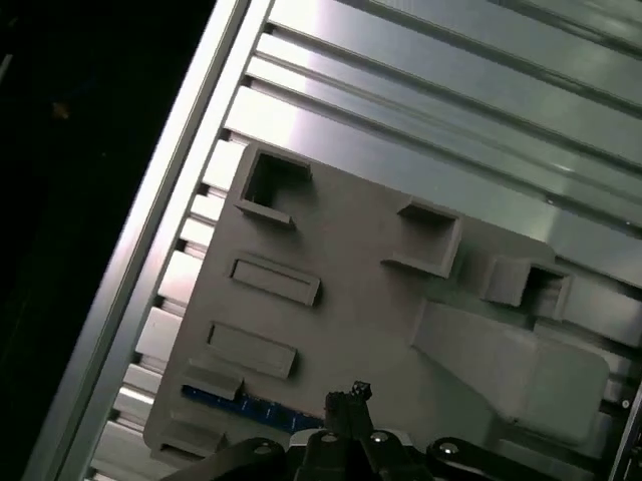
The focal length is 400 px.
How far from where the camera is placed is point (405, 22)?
0.27 m

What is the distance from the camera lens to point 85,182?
1028 millimetres

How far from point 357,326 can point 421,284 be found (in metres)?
0.05

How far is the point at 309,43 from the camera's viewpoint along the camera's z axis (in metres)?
0.27

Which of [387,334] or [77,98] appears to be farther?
[77,98]

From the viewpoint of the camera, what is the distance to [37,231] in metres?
1.02

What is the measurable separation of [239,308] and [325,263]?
62 millimetres

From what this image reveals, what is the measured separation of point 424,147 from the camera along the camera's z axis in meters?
0.27

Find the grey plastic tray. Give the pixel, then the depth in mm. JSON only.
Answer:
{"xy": [341, 300], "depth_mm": 253}

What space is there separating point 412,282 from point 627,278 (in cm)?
14.9

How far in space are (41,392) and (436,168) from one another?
1164 millimetres

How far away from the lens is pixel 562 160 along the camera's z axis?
26.8cm

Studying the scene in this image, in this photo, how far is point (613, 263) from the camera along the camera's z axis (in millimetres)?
266

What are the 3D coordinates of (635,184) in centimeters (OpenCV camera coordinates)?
(21.6, -4.2, 26.9)

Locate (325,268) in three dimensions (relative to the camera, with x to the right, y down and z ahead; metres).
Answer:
(0.004, 0.014, 0.254)

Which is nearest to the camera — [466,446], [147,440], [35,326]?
[466,446]

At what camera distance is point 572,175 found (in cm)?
26.8

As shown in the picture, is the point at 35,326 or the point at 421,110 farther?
the point at 35,326
